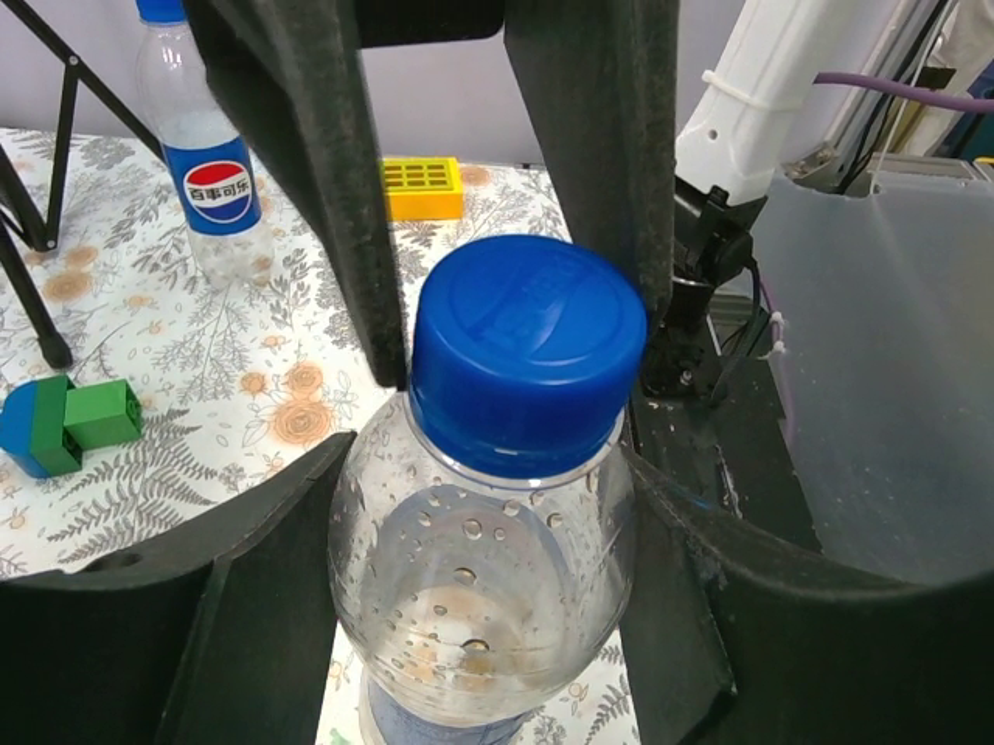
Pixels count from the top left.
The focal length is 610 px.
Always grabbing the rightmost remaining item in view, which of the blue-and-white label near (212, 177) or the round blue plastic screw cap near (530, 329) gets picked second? the blue-and-white label
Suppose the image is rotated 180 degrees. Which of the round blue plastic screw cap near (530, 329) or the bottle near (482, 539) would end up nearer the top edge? the bottle
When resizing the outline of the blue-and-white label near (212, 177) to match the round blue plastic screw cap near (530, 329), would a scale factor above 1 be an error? yes
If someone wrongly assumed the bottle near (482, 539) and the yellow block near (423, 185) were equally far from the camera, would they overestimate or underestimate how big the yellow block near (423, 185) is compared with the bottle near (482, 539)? underestimate
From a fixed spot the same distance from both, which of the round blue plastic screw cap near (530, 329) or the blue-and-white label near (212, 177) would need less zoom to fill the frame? the blue-and-white label
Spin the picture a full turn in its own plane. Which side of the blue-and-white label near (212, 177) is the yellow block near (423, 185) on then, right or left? right
